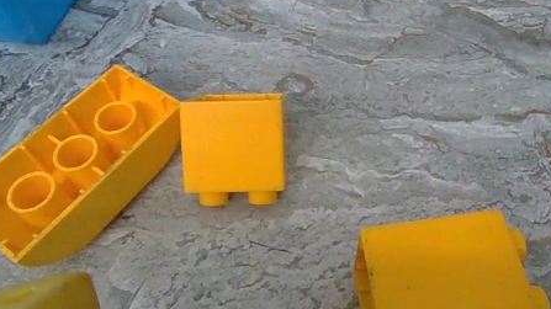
[request] To tow the squarish orange brick located at (445,291) closer to the centre of the photo, which side of it should the rope be tied to, right or left?
[reply] left
[request] If this photo were rotated 90 degrees counterclockwise, would the squarish orange brick located at (445,291) be below or above the long orange brick located at (63,180)?
[reply] above
[request] Which way could the long orange brick located at (63,180) slide in the image and risk hitting the small orange brick located at (233,143), left or right?
[reply] right
